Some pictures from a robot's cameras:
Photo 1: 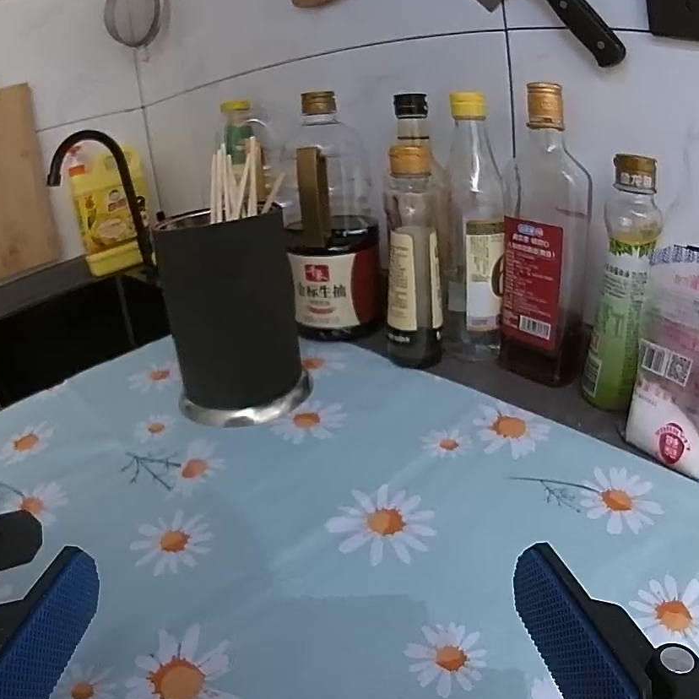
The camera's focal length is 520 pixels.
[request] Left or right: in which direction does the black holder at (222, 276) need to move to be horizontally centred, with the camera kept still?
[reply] right
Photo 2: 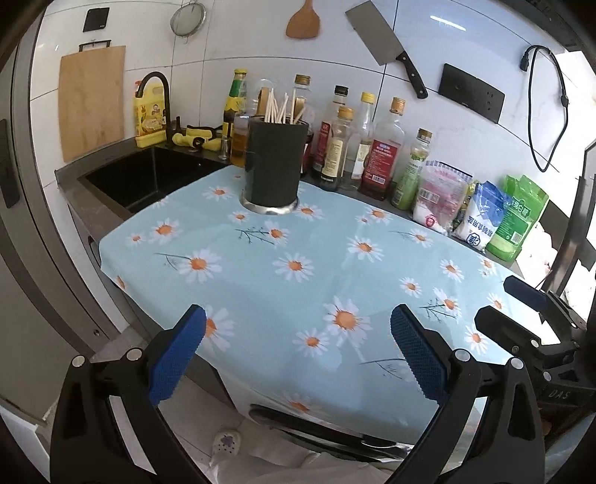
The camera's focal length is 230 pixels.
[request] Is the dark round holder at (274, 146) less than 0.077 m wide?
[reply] No.
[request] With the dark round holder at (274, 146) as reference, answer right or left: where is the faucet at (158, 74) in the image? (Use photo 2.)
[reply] left
